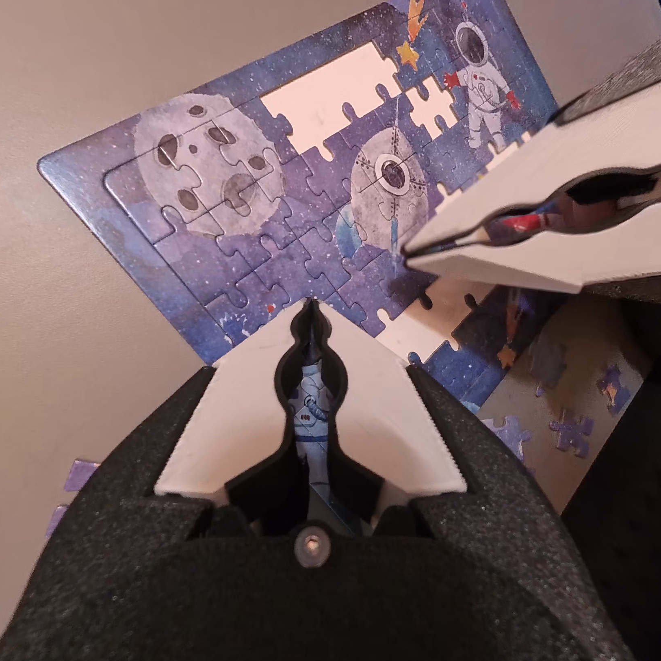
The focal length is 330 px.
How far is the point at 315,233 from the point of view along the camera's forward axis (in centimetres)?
16.1

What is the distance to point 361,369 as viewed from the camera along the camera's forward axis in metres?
0.095

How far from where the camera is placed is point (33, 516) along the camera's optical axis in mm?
108

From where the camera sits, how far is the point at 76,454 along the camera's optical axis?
0.115 m

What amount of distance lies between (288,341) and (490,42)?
25.5cm

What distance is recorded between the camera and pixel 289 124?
0.522ft

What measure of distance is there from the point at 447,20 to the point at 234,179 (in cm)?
17.9

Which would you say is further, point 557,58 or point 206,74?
point 557,58

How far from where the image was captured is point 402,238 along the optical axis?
182 mm

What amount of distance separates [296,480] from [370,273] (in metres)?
0.108

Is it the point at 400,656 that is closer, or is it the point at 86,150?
the point at 400,656

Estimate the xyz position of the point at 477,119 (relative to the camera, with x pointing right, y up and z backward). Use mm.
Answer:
(92, 134, -213)

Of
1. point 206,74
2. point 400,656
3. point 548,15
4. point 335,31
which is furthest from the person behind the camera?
point 548,15

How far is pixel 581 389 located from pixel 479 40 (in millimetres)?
244

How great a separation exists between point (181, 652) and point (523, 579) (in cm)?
5.0

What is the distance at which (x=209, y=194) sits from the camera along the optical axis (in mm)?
141

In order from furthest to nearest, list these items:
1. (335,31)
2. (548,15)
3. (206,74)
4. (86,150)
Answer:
(548,15) > (335,31) > (206,74) > (86,150)

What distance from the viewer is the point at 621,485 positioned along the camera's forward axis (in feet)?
0.737

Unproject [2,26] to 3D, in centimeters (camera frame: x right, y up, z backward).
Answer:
(-11.9, 11.0, -11.4)

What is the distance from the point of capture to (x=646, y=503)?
224 millimetres

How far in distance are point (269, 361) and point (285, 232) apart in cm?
8.1

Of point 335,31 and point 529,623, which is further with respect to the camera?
point 335,31

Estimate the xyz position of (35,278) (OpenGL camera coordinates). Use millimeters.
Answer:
(-107, 19, -113)
